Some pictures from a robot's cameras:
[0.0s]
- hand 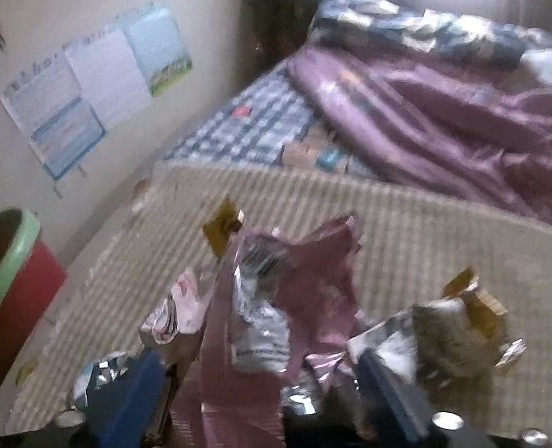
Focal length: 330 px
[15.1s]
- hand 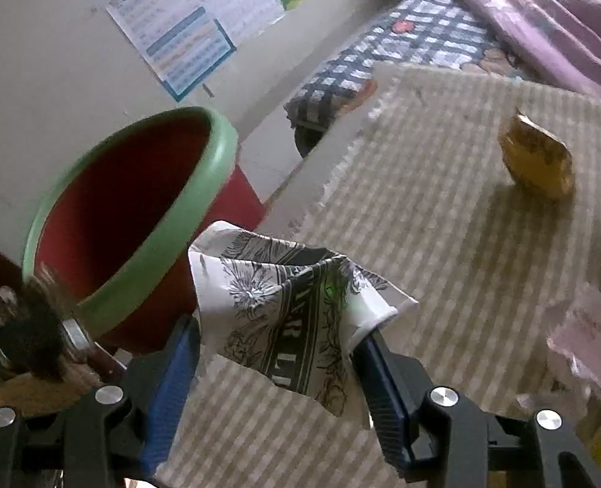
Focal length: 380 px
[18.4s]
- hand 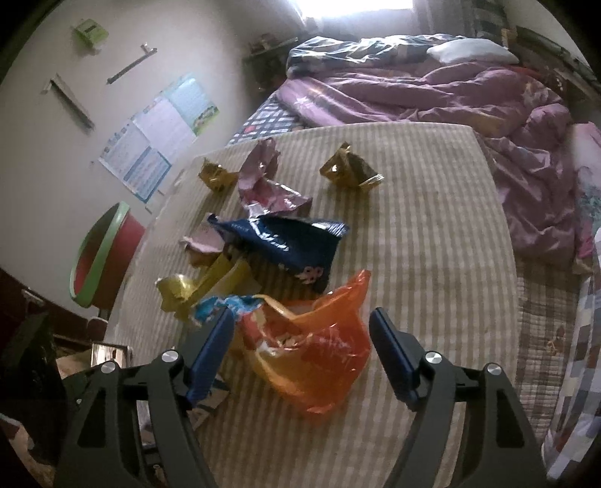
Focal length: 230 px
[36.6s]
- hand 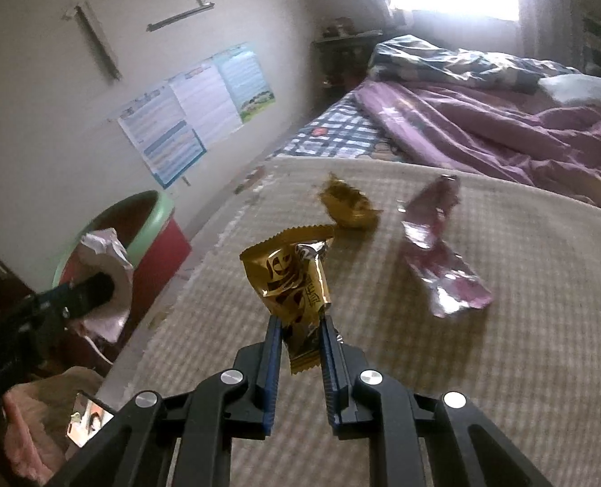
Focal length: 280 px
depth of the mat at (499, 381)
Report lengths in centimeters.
Approximately 13.6 cm.
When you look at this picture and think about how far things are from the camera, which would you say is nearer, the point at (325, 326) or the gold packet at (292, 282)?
The point at (325, 326) is closer to the camera.
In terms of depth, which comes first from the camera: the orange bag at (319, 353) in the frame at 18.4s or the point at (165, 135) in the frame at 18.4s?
The orange bag at (319, 353) in the frame at 18.4s is nearer the lens.
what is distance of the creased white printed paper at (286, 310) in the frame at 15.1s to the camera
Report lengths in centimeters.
It's roughly 10.8 cm from the lens.
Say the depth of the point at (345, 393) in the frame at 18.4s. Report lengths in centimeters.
Around 13.8 cm.
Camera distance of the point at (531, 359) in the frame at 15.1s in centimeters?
About 16.1 cm from the camera.
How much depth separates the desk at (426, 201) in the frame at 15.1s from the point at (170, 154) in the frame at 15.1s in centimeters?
It's 13.5 cm deeper.
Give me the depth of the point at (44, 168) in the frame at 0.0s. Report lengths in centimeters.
Roughly 129.5 cm from the viewpoint.
